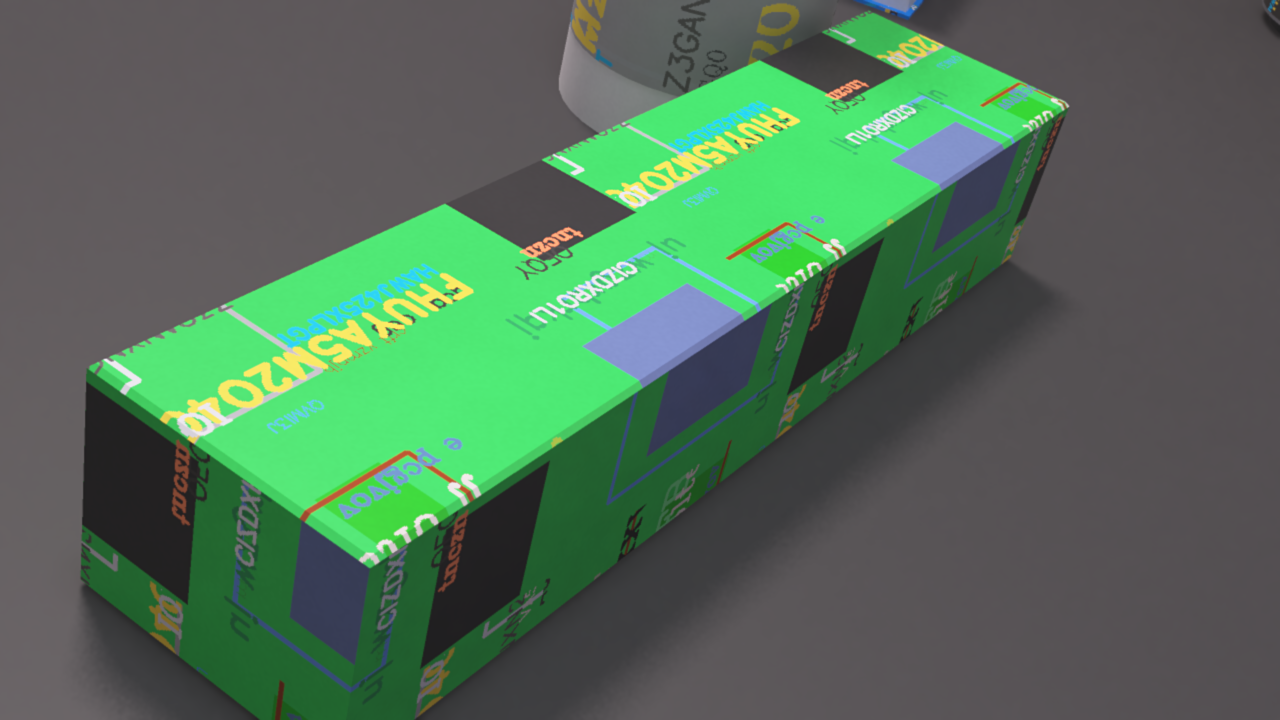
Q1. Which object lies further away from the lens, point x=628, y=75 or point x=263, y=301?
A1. point x=628, y=75

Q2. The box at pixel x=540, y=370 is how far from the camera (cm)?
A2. 22.9

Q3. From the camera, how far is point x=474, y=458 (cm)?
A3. 21.1

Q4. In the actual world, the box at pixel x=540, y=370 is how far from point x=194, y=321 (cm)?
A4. 4.5

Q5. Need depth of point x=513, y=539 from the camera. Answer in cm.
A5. 22.1

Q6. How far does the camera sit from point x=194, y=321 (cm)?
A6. 22.2

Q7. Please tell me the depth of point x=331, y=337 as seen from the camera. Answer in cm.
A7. 22.5

